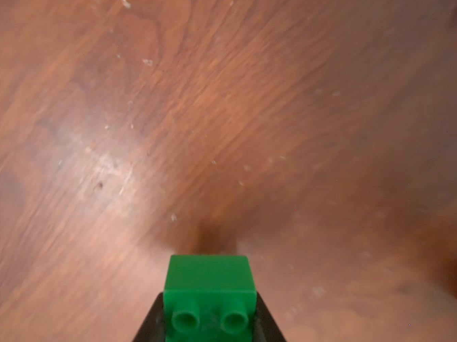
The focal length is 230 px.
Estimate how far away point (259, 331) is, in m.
0.077
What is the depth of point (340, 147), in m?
0.111
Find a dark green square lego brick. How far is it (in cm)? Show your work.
Position in the image: (210, 292)
Edges: (164, 312), (254, 313)
Span in pixels = √((254 − 164)² + (313 − 312)²) = 90 px
Real span ≈ 3.3 cm
Distance = focal length × real span ÷ span in pixels = 230 × 3.3 ÷ 90 = 8.4 cm
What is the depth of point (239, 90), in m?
0.100
